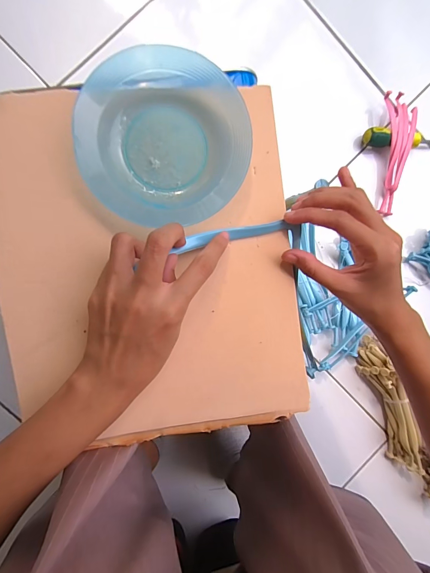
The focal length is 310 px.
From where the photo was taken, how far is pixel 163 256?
201 mm

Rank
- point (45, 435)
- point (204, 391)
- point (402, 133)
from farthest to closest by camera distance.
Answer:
point (402, 133) > point (204, 391) > point (45, 435)

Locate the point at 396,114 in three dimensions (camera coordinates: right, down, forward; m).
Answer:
(0.292, -0.276, 0.500)

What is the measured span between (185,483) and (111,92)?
1.776 ft

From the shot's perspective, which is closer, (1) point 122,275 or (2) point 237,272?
(1) point 122,275

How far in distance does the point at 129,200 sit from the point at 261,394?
192 mm

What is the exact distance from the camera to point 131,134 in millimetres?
247

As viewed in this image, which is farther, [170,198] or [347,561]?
[170,198]

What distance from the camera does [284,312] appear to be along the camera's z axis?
269 mm

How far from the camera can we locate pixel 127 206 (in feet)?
0.77

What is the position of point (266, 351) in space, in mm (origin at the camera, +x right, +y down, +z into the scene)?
(45, 56, 268)

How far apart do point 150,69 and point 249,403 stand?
27.6cm

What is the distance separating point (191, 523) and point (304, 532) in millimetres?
389

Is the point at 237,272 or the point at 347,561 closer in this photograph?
the point at 347,561

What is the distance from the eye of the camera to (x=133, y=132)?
0.25m

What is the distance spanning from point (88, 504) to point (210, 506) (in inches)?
15.78

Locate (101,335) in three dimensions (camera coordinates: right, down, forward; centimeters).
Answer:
(-8.0, 3.4, 21.8)

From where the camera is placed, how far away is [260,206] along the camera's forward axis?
0.26 metres

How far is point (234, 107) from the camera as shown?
23.9 centimetres

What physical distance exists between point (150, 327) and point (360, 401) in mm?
473

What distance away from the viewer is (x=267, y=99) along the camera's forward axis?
0.840 ft

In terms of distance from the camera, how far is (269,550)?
226 mm

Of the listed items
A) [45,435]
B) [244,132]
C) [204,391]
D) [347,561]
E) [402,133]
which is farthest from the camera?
[402,133]
